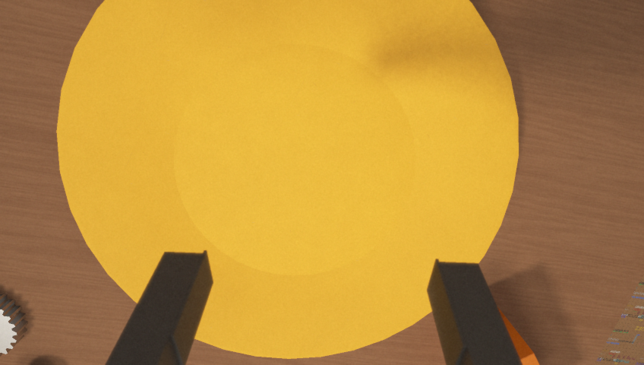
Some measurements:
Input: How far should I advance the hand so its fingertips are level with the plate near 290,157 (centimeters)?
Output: 13 centimeters along the approach axis.
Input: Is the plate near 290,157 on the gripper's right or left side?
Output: Easy: left.
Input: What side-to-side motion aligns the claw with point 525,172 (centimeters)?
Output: My estimate is 14 centimeters to the right.
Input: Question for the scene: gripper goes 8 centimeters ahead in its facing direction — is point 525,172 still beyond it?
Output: yes
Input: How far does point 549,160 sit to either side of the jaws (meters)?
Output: 0.15 meters to the right, roughly.
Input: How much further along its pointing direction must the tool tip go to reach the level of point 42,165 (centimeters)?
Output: Roughly 12 centimeters ahead of the tips.
